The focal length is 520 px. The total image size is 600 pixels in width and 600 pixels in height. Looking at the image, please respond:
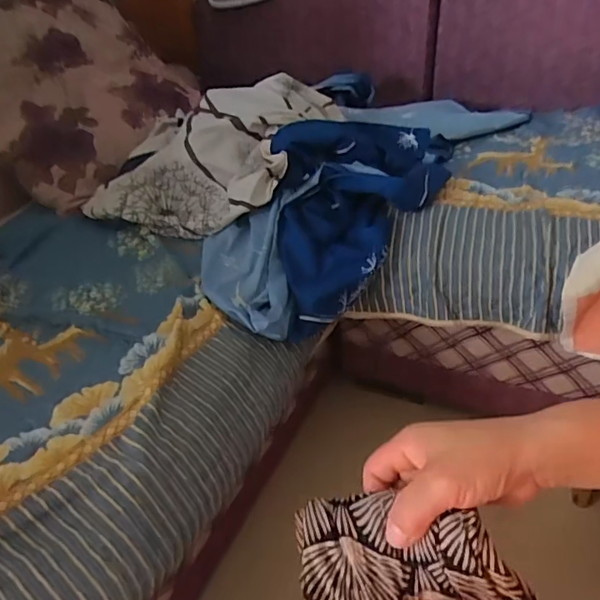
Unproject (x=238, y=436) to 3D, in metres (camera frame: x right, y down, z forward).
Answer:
(-0.077, 0.171, 0.648)

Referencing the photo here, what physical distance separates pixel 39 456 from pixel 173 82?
0.967 meters

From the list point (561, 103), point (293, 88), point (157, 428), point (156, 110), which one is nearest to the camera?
point (157, 428)

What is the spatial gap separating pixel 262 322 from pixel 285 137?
1.212ft

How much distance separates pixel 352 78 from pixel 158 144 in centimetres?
49.2

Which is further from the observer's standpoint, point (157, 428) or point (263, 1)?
point (263, 1)

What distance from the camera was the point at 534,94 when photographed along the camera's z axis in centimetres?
127.6

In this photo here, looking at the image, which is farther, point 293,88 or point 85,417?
point 293,88

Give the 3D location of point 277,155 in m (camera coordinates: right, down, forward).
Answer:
(-0.038, -0.249, 0.890)

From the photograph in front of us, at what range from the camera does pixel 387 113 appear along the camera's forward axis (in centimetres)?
114.1

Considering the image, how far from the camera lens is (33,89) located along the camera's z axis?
1026 millimetres

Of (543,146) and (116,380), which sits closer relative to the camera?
(116,380)

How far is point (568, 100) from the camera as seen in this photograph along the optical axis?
4.093 ft

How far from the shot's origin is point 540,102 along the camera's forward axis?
1.277m

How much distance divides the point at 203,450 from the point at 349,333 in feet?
1.439

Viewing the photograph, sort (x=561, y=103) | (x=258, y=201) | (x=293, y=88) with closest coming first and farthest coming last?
1. (x=258, y=201)
2. (x=293, y=88)
3. (x=561, y=103)

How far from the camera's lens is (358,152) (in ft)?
3.055

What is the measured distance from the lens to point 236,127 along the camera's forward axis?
90.5 centimetres

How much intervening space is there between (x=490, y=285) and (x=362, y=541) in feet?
1.784

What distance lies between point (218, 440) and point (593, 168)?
79.7 centimetres

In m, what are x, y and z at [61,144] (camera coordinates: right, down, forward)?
(-0.468, -0.305, 1.013)

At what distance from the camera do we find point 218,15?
139.8 centimetres

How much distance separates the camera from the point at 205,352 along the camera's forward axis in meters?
0.677
